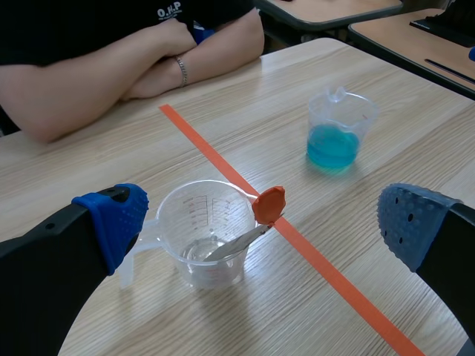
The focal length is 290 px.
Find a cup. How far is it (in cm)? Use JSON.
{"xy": [340, 125], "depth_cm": 37.8}
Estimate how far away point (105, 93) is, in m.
0.45
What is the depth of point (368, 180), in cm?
43.0
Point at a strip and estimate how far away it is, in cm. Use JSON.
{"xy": [360, 303], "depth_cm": 30.7}
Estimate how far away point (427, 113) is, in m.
0.56
